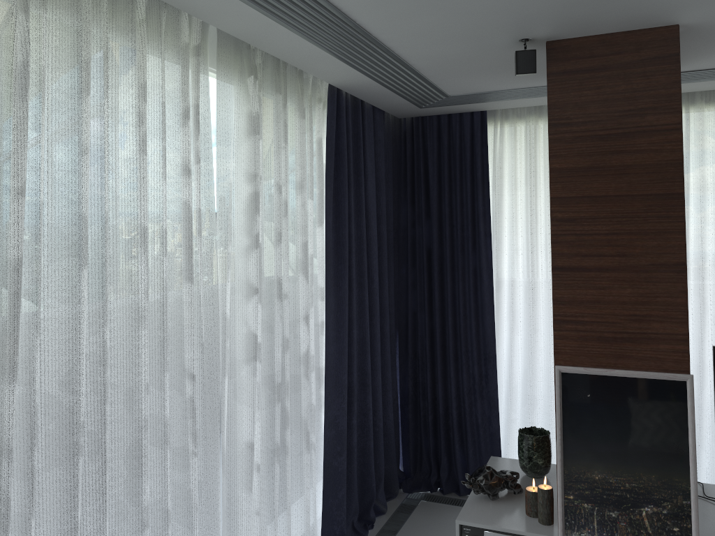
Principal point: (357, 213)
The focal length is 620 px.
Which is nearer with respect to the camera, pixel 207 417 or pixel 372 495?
pixel 207 417

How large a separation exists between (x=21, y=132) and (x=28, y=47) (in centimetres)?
23

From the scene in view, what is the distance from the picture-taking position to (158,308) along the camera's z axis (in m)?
2.10

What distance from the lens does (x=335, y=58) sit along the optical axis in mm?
2785

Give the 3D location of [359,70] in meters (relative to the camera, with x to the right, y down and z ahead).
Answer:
(0.01, -0.69, 2.97)

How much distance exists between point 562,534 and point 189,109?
2199 millimetres

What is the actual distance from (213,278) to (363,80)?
1.39m

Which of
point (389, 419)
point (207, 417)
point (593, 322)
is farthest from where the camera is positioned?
point (389, 419)

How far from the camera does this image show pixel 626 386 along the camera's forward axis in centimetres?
242

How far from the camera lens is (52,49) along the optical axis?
69.7 inches

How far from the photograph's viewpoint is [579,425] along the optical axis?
2.48 m

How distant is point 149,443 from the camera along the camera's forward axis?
2078 millimetres

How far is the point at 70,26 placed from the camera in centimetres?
177

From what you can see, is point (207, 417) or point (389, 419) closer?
point (207, 417)

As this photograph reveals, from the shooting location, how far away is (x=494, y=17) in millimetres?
2284

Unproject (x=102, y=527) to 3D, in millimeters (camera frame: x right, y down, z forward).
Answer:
(-758, 935, 1831)

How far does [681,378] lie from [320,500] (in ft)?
6.19

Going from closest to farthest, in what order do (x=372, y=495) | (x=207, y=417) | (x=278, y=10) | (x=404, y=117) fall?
1. (x=278, y=10)
2. (x=207, y=417)
3. (x=372, y=495)
4. (x=404, y=117)

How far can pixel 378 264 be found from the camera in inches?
157

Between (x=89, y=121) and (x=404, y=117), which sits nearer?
(x=89, y=121)

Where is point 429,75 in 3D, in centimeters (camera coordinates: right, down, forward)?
(36, -70, 311)

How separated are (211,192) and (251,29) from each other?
65 cm

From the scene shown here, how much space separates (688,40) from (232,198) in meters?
2.03
